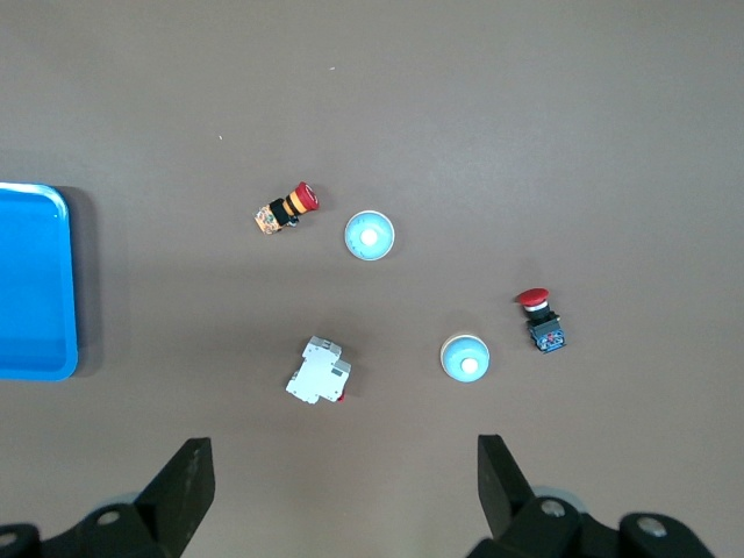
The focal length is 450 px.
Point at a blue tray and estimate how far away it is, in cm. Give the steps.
Location: (37, 297)
Edge pixels: (38, 185), (38, 379)
Apparent size = 379 - 185 = 194 px
True size ≈ 26.0 cm
Distance from the camera = focal length * true size / apparent size = 450 * 26.0 / 194 = 60.3 cm
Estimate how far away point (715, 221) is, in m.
0.564
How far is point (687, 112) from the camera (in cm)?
54.6
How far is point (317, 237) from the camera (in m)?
0.591
